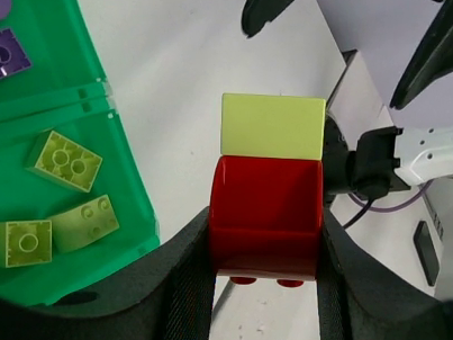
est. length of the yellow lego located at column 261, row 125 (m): 0.03
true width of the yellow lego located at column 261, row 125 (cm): 2
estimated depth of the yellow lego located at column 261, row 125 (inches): 5
